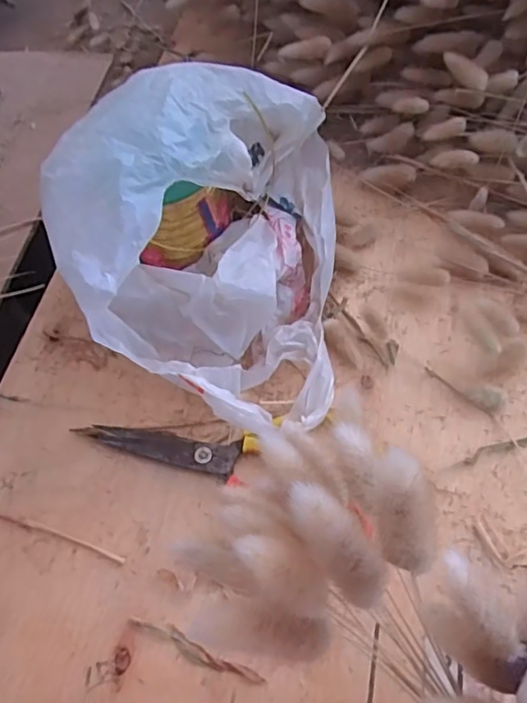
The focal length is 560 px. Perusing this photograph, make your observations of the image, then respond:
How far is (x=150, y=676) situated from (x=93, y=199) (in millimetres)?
286

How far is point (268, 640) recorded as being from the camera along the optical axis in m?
0.18

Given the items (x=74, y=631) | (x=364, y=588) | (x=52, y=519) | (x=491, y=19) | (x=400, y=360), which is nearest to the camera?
(x=364, y=588)

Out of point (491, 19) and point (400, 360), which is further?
point (491, 19)

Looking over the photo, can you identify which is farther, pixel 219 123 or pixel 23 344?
pixel 23 344

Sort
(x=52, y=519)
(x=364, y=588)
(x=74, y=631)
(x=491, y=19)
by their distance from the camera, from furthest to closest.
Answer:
(x=491, y=19) > (x=52, y=519) > (x=74, y=631) > (x=364, y=588)

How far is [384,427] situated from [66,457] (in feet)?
0.75

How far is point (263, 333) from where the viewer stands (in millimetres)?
425

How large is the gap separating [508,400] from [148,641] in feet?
0.95

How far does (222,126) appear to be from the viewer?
40.2cm

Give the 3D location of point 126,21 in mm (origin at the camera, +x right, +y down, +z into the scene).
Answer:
(-214, -517, 885)

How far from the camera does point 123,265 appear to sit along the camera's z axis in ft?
1.09

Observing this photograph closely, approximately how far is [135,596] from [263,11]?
568 millimetres

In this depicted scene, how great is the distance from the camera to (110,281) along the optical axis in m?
0.33

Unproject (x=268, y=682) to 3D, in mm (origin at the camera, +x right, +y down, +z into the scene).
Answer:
(3, 191, 325)

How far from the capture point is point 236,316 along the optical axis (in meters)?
0.40

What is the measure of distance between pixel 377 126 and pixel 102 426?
0.37m

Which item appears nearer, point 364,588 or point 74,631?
point 364,588

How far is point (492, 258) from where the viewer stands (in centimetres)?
45.2

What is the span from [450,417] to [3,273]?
368 mm

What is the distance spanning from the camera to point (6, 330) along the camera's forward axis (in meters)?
0.45

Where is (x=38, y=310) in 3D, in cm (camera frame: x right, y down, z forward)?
(-18.9, -3.5, 47.2)

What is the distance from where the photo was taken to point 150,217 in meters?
0.34
